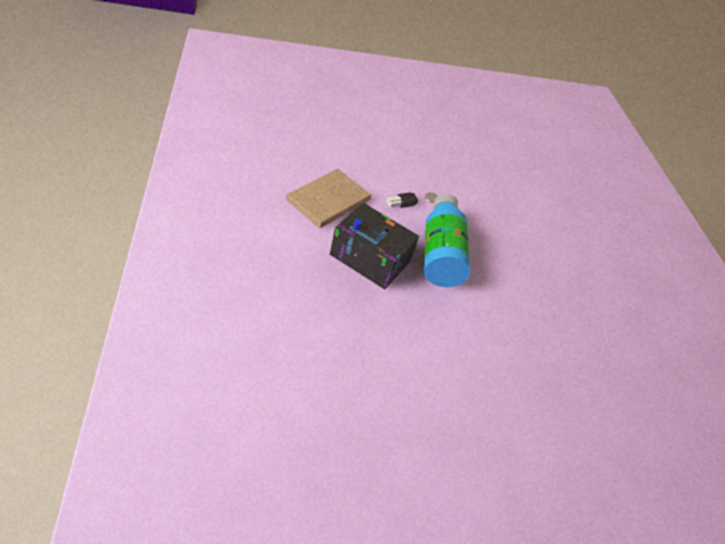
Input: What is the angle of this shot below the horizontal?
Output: Roughly 48 degrees
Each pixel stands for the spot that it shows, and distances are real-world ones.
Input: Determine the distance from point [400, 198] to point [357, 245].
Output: Roughly 13.2 cm
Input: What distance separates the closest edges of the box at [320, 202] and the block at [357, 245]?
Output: Roughly 2.6 cm
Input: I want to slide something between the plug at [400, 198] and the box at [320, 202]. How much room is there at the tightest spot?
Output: Roughly 2.0 cm
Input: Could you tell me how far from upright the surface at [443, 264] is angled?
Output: Roughly 0 degrees
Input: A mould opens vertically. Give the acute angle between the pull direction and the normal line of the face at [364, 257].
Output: Roughly 90 degrees
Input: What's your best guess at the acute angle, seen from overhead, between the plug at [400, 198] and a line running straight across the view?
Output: Roughly 23 degrees
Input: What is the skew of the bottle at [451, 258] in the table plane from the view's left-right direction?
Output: Roughly 85 degrees
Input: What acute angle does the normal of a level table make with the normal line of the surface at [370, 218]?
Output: Roughly 0 degrees
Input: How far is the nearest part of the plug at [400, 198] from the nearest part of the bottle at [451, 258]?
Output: Roughly 2.4 cm
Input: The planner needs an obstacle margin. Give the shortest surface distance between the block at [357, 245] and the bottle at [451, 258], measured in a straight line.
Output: Roughly 1.1 cm
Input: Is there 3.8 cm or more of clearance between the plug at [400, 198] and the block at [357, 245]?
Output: Yes
